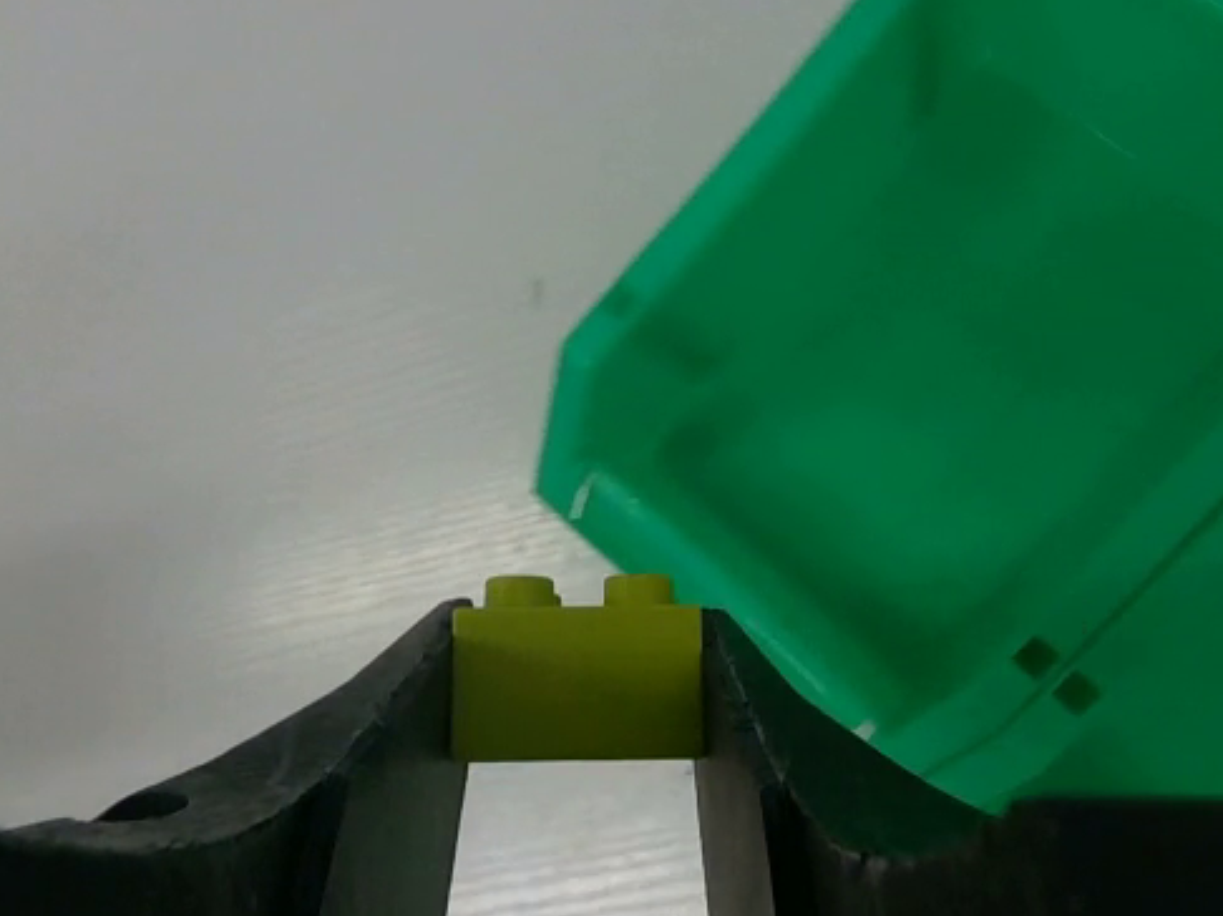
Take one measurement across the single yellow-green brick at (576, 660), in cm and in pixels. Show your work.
Real span ≈ 1.9 cm
Opposite edges: (576, 607), (576, 758)
Span in pixels = 758 - 607 = 151 px
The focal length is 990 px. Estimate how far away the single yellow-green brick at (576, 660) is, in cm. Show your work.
Distance = focal length · real span / span in pixels = 990 · 1.9 / 151 = 12.5 cm
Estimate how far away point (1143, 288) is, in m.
0.25
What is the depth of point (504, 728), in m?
0.12
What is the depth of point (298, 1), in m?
0.33
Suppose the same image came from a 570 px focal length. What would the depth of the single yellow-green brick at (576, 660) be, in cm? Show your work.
Distance = focal length · real span / span in pixels = 570 · 1.9 / 151 = 7.2 cm
